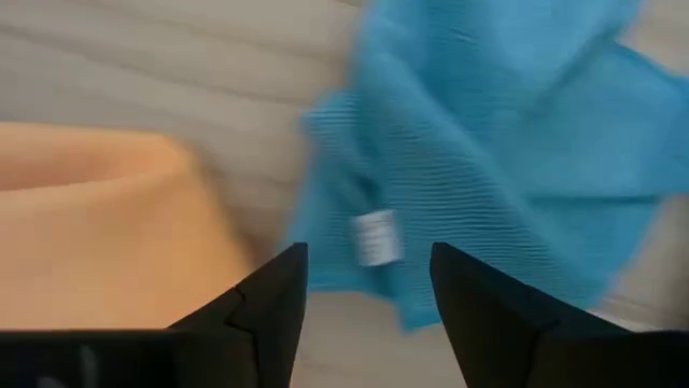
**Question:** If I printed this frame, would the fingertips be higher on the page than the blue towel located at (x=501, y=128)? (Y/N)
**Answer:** N.

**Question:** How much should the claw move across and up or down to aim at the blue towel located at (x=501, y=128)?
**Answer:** I'd say 6.8 centimetres right and 2.7 centimetres up.

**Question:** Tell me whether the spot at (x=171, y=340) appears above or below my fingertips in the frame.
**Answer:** In the frame, the spot at (x=171, y=340) is below the fingertips.

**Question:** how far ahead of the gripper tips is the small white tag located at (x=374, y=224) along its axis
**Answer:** About 5.2 centimetres.

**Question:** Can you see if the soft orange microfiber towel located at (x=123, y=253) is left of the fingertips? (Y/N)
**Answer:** Y.

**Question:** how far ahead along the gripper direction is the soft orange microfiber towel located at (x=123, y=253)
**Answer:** 3.8 centimetres forward.

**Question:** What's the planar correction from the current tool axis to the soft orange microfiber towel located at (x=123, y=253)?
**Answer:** You'd move 10.7 centimetres left and 2.2 centimetres down.

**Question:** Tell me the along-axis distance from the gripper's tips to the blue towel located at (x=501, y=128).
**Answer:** Around 7.7 centimetres to go.

